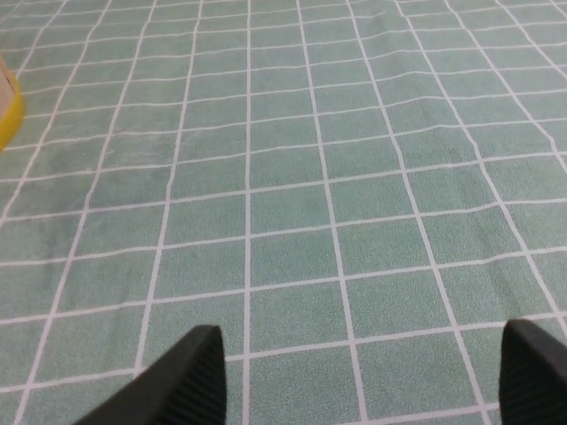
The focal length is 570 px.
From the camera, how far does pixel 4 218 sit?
1.169ft

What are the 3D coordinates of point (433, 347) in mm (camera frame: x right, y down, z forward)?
(66, 60, 247)

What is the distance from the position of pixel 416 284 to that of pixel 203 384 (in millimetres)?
189

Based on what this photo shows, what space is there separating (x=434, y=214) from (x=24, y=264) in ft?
0.743

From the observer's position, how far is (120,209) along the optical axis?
1.148 ft

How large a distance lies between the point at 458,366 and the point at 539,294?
58mm

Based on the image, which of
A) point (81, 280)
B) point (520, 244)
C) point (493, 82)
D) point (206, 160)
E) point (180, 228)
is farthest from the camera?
point (493, 82)

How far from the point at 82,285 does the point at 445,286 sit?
0.611 ft

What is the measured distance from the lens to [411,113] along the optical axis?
1.286ft

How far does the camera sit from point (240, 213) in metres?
0.333

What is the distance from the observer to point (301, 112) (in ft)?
1.348

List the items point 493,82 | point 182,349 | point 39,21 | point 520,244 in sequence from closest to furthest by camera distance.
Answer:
1. point 182,349
2. point 520,244
3. point 493,82
4. point 39,21

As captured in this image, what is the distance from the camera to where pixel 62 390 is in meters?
0.258

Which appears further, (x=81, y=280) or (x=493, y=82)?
(x=493, y=82)

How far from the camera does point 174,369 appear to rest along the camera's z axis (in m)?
0.097

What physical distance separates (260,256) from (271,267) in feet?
0.035

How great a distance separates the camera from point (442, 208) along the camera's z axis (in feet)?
1.032

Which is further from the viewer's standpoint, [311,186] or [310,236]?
[311,186]

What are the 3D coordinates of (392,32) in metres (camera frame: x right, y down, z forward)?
(0.095, -0.158, 0.492)

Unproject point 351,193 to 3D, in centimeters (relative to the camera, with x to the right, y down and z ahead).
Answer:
(4.0, -1.2, 33.5)

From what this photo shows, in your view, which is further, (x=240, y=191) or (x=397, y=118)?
(x=397, y=118)

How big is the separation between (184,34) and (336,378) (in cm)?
39.0

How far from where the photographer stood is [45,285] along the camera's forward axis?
31.0 centimetres
